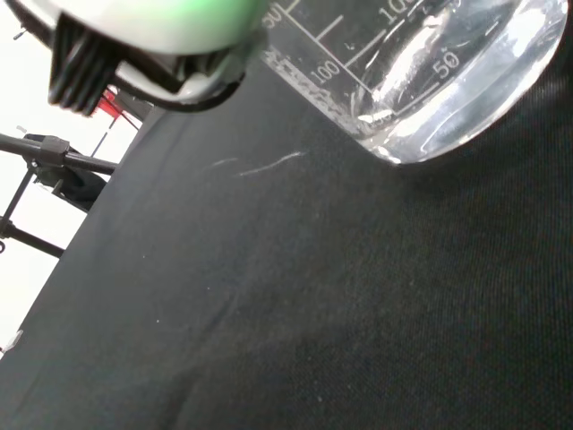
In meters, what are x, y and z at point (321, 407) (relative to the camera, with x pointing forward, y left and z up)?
(0.123, -0.007, -0.043)

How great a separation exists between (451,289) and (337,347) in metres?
0.033

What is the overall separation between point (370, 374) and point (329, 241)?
53 mm

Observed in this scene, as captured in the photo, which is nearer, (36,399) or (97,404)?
(97,404)

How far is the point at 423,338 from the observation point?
110 mm

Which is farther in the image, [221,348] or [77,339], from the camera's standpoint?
[77,339]

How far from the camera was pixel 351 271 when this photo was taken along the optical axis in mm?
144

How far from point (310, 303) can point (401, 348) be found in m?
0.042

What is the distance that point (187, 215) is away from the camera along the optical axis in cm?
30.6

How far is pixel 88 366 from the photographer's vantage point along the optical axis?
28.9 cm

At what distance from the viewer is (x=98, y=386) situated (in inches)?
10.14

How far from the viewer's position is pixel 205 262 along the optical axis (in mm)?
237

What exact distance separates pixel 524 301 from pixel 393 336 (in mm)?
30

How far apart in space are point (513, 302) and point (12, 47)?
4.373 metres

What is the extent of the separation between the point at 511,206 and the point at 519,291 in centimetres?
2.1

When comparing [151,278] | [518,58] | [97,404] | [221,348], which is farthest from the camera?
[151,278]

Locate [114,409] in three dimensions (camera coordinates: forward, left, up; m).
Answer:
(0.223, 0.071, -0.078)

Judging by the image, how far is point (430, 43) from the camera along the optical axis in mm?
122

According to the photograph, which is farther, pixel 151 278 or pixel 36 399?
pixel 36 399

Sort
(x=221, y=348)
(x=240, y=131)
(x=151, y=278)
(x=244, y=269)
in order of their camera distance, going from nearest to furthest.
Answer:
1. (x=221, y=348)
2. (x=244, y=269)
3. (x=151, y=278)
4. (x=240, y=131)

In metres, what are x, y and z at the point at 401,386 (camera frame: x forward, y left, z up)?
(0.108, -0.022, -0.033)

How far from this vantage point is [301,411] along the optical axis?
127mm

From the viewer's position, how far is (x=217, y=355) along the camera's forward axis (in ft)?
0.585
